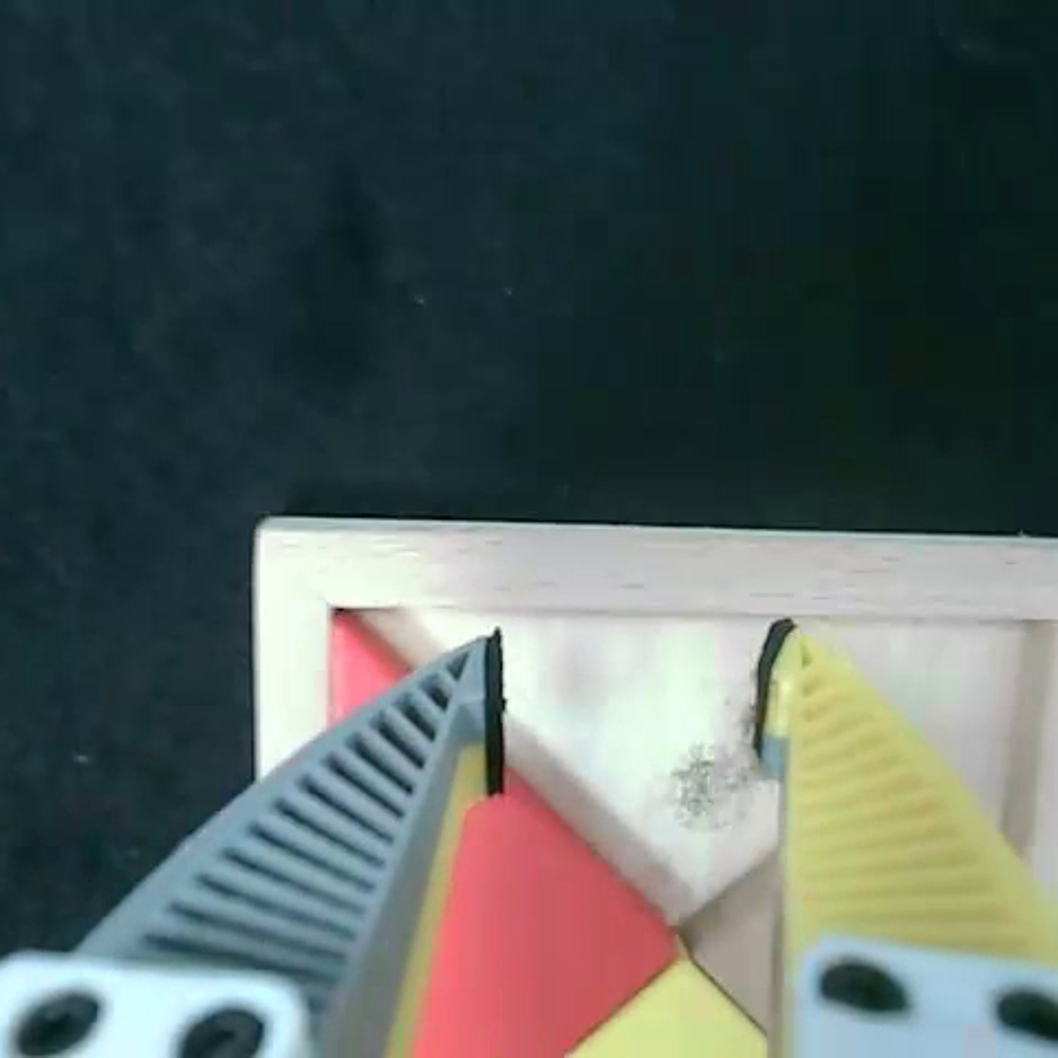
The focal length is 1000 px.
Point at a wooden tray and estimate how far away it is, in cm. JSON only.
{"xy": [633, 627], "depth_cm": 13.6}
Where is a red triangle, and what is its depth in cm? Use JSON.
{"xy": [552, 942], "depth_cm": 13.8}
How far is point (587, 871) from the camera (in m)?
0.137
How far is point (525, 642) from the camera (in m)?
0.135
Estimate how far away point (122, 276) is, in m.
0.123
